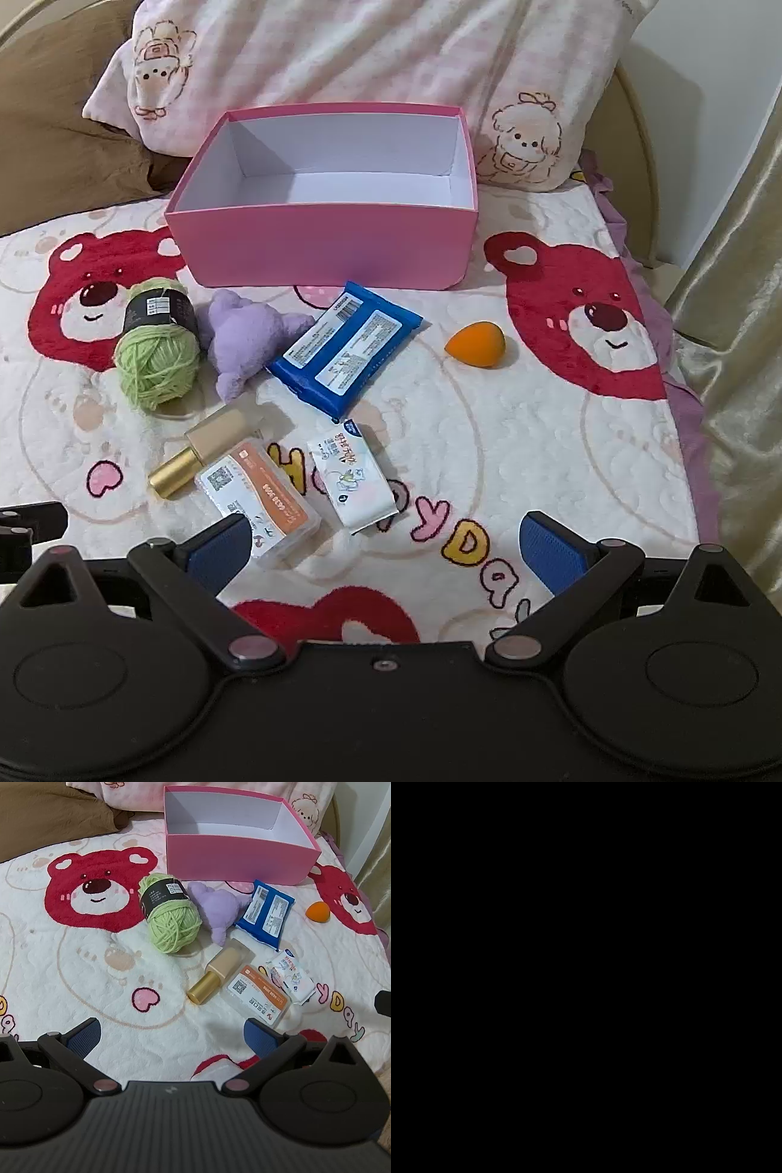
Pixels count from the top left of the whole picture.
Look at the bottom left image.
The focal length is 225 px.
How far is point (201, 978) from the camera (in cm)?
30.3
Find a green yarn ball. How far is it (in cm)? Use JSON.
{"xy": [170, 914], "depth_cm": 28.4}
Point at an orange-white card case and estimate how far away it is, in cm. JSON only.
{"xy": [256, 995], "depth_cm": 28.1}
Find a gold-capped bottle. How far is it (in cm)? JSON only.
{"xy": [216, 974], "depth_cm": 30.1}
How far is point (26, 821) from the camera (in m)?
0.369
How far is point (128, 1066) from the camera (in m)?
0.270
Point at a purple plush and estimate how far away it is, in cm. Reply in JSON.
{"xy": [220, 908], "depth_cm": 32.9}
